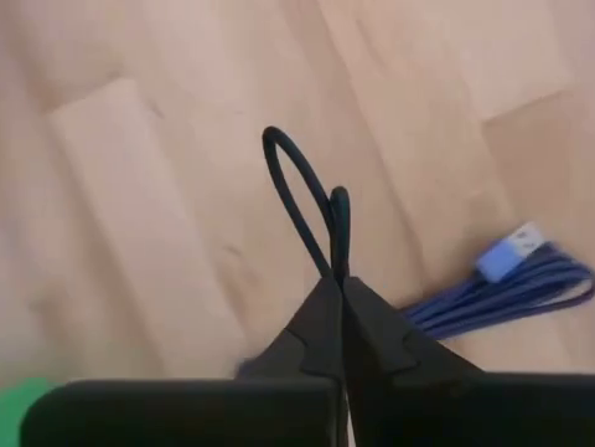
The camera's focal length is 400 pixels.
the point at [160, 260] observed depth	190 millimeters
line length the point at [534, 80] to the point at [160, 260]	188 millimeters
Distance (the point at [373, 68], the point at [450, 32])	37 millimeters
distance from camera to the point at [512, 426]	36 millimeters
